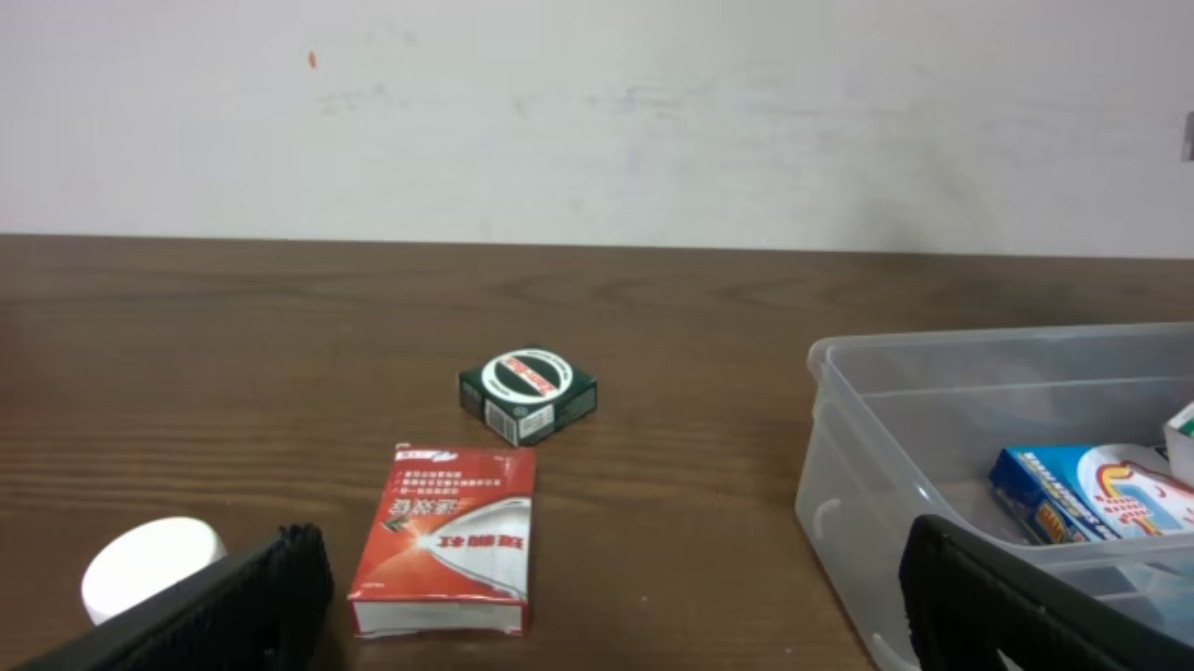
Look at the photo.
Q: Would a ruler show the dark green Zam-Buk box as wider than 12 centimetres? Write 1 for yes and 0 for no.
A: 0
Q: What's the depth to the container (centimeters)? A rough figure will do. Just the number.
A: 31
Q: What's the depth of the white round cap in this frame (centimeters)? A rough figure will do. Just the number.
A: 16
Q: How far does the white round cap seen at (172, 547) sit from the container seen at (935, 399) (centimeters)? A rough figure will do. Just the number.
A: 33
